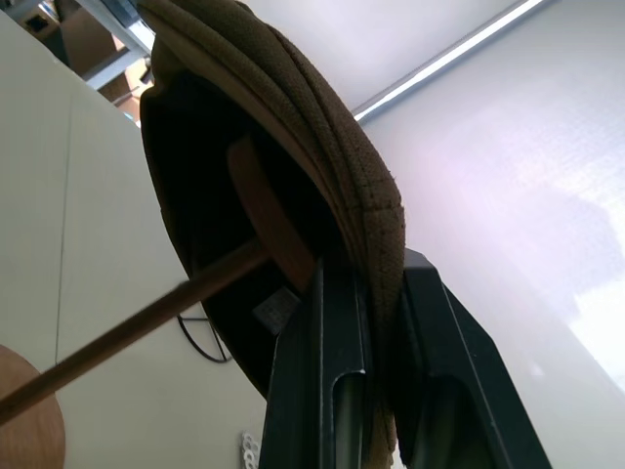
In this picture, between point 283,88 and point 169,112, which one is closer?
point 283,88

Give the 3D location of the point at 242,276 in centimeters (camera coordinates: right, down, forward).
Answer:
(-2.4, 1.6, 14.4)

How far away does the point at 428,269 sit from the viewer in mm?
73

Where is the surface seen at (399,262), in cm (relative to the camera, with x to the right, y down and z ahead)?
(1.7, 0.5, 6.9)

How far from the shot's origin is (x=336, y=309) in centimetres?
6.3

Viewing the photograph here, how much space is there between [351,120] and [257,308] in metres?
0.091

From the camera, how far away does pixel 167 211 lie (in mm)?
163

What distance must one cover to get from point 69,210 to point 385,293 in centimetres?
45.2

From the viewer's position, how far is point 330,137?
72mm

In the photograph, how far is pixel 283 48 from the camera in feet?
0.262

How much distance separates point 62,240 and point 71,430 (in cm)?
18.9

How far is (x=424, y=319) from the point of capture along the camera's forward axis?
0.062 meters

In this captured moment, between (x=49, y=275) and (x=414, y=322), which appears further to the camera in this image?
(x=49, y=275)

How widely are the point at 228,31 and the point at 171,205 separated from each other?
0.092 metres

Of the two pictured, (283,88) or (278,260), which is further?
(278,260)

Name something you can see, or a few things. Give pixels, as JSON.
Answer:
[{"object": "wooden disc", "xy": [29, 430]}]

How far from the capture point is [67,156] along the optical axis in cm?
48.0

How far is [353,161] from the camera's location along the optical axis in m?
0.070
